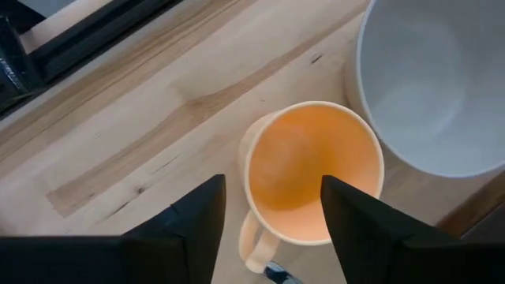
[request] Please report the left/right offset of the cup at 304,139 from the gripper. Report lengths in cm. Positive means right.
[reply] +3
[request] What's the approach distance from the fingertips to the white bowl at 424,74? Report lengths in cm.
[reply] 17
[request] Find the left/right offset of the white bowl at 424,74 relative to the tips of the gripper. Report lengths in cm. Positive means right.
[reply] +16
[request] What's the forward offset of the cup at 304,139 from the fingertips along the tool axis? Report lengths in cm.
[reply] 12
